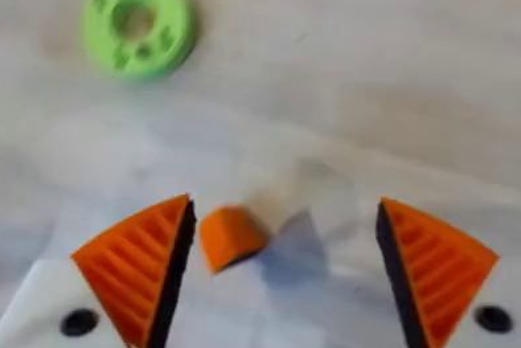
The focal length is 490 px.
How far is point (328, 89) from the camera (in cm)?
37.3
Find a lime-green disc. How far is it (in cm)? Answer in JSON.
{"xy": [139, 12], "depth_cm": 39.7}
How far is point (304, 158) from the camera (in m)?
0.372
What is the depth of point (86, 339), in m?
0.142
